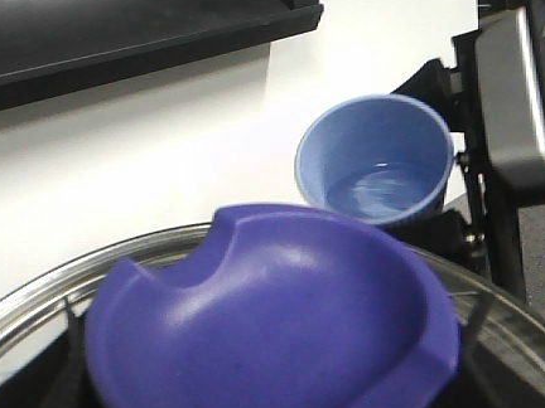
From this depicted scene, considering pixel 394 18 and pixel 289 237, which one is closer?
pixel 289 237

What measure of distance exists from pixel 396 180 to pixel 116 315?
0.27 m

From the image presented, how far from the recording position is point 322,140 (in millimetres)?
349

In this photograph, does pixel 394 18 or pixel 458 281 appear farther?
pixel 394 18

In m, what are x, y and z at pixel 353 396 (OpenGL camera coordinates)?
(0.012, -0.028, -0.095)

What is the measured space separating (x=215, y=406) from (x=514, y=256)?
0.26m

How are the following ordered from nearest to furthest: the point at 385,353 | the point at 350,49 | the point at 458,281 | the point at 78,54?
the point at 385,353, the point at 458,281, the point at 78,54, the point at 350,49

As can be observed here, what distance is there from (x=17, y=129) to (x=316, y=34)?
1.100 ft

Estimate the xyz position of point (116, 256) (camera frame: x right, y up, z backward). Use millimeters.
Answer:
(-47, -16, -189)

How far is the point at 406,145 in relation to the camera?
34.6cm

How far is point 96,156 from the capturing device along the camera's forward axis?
51.8 centimetres

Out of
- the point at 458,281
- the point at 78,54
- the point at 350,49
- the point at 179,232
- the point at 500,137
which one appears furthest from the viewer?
the point at 350,49

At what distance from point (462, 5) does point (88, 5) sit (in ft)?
1.87

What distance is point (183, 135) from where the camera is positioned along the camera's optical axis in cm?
57.3

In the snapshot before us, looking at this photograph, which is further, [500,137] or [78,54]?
[78,54]

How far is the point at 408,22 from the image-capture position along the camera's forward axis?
766mm

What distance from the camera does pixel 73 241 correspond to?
0.52m

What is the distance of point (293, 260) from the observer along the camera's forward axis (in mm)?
114

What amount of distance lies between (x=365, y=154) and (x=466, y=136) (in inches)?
2.26

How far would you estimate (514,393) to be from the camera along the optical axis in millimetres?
82

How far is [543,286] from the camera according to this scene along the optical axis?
2.238ft

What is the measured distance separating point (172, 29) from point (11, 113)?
0.14 m

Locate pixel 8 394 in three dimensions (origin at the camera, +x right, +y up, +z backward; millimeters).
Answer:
(-32, -23, -78)
